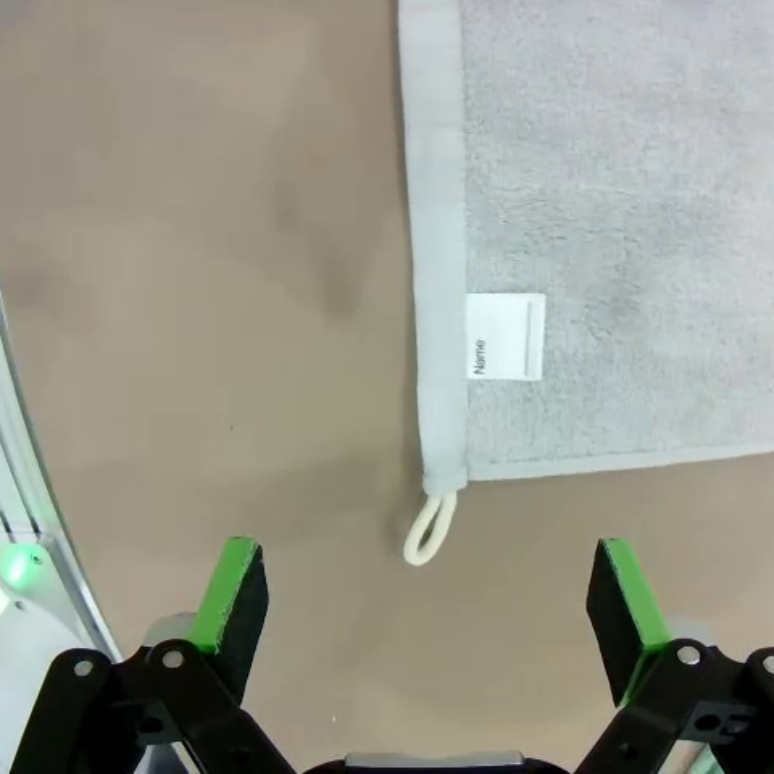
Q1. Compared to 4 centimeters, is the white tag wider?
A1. no

